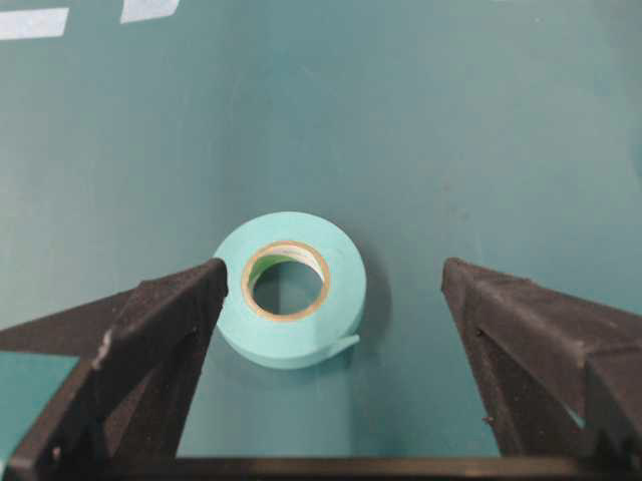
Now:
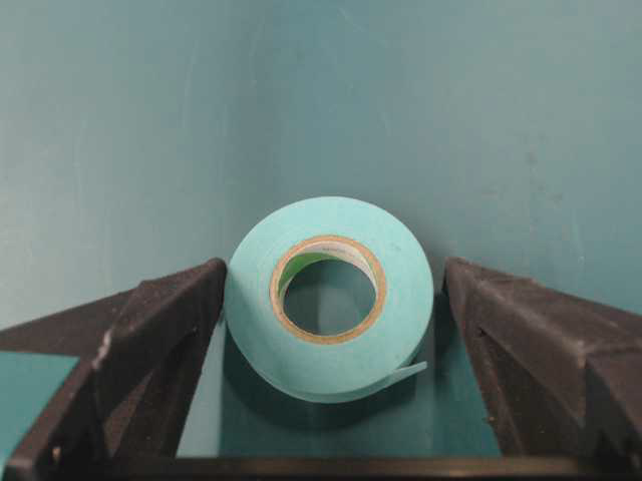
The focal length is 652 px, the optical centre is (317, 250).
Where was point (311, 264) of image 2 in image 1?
[274, 264]
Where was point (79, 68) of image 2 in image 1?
[90, 108]
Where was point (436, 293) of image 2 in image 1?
[369, 285]
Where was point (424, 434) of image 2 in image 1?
[358, 391]
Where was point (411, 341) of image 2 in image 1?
[348, 319]
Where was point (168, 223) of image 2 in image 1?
[161, 232]
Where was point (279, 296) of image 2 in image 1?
[249, 286]
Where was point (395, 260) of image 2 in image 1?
[338, 259]
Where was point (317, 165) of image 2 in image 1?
[280, 188]
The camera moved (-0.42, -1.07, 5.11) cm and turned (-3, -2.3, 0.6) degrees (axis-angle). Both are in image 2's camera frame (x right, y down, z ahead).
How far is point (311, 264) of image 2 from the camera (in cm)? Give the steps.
Same point in image 1: (274, 264)
Lens distortion: small
Corrected for the turn = (274, 264) rotated by (3, 2.3, -0.6) degrees = (300, 230)
Parallax in y = 230 - 264 = -34 px
Pixels from centre = 230 - 250 = -20 px
Depth = (focal length * move down - pixels from centre * move ahead) / parallax = (652 * (-1.07) - (-20) * 5.11) / (-34) = (-697.64 - (-102.2)) / (-34) = -595.44 / (-34) = 17.5 cm
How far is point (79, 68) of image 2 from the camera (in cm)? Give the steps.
Same point in image 1: (90, 108)
Lens distortion: small
Corrected for the turn = (90, 108) rotated by (3, 2.3, -0.6) degrees = (115, 76)
Parallax in x = 115 - 79 = 36 px
Pixels from centre = 115 - 317 = -202 px
Depth = (focal length * move right - pixels from centre * move ahead) / parallax = (652 * (-0.42) - (-202) * 5.11) / 36 = (-273.84 - (-1032.22)) / 36 = 758.38 / 36 = 21.1 cm
